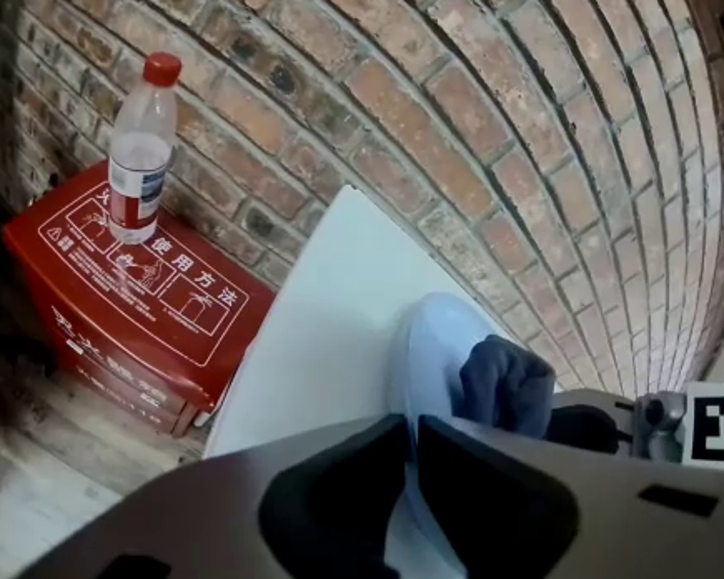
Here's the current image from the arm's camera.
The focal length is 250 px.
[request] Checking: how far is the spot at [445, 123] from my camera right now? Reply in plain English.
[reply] Along the camera's viewing axis, the spot at [445, 123] is 24.2 centimeters out.
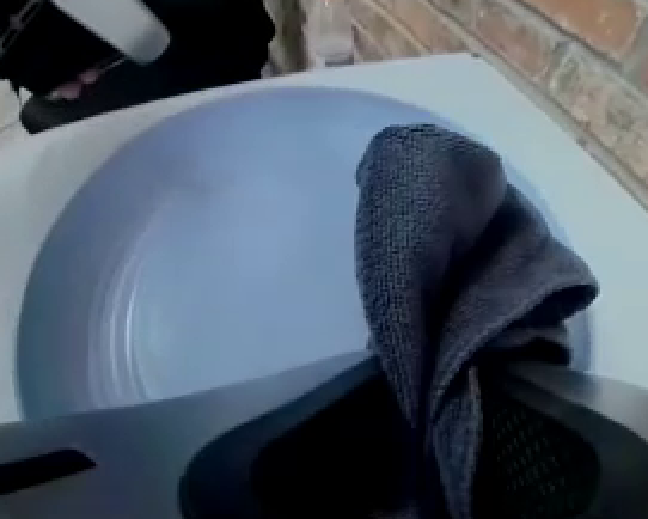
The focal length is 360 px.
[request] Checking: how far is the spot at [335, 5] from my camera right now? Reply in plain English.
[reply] Along the camera's viewing axis, the spot at [335, 5] is 40.2 centimeters out.
